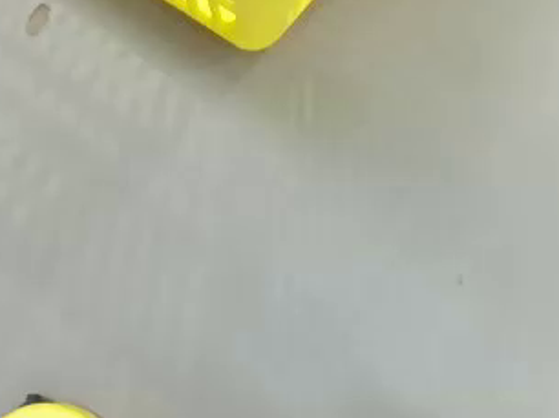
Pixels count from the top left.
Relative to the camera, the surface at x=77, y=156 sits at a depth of 28.8 cm.
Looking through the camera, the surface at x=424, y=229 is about 27.2 cm away.
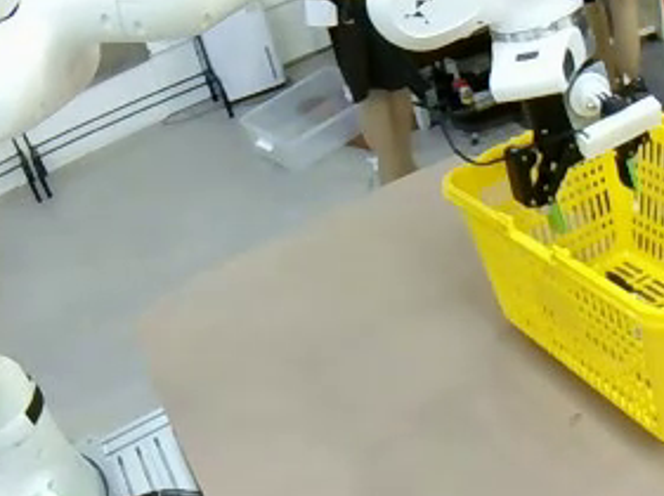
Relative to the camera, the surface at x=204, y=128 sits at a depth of 446.4 cm.
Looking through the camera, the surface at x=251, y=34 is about 448.6 cm away.
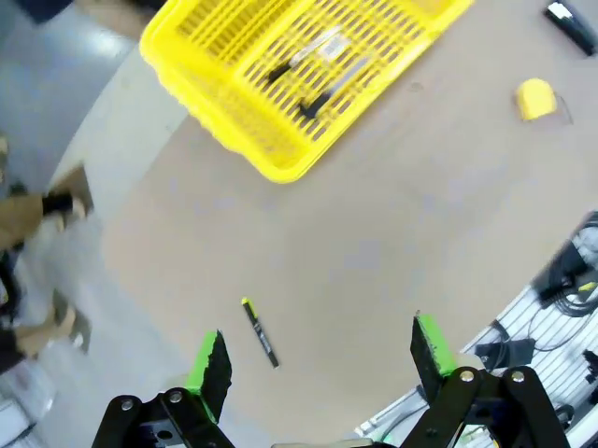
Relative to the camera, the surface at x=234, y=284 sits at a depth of 55.6 cm.
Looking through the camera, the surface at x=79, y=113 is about 157.2 cm away.
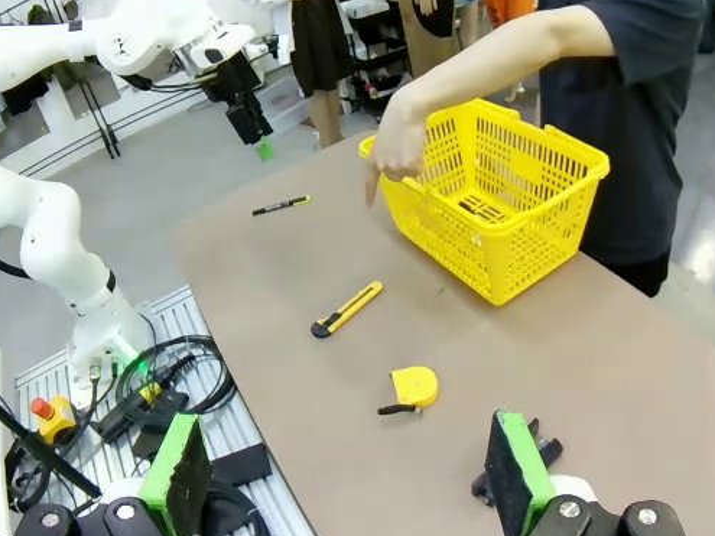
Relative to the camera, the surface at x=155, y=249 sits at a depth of 285.2 cm.
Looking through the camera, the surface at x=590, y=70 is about 77.6 cm away.
